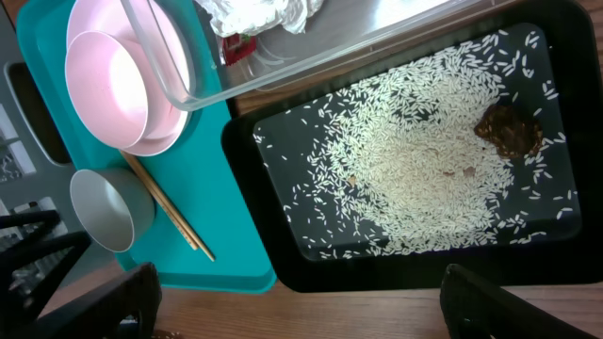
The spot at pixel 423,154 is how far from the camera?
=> 25.3 cm
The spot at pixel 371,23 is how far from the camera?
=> 23.7 cm
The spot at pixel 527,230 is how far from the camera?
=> 24.2 cm
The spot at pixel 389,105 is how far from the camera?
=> 25.2 cm
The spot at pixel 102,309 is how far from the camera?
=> 6.9 cm
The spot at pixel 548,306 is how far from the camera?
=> 25.2 cm
